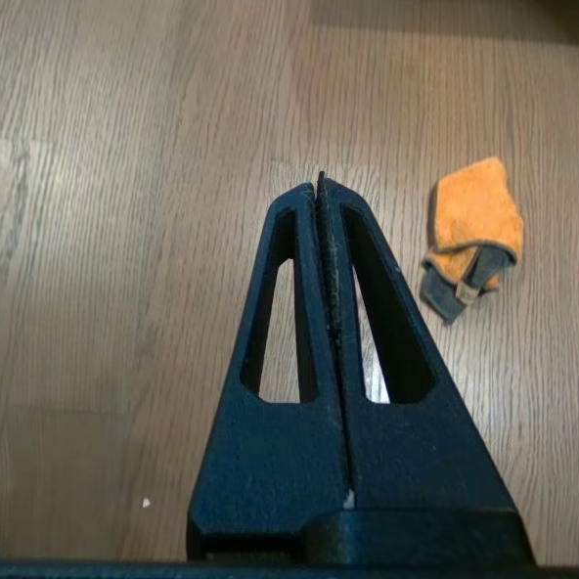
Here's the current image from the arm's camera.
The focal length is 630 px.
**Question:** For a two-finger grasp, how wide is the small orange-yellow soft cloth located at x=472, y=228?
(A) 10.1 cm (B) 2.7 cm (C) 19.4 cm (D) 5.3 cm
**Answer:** (A)

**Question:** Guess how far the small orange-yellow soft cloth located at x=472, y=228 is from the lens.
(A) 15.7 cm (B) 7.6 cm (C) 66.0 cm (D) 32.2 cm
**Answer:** (C)

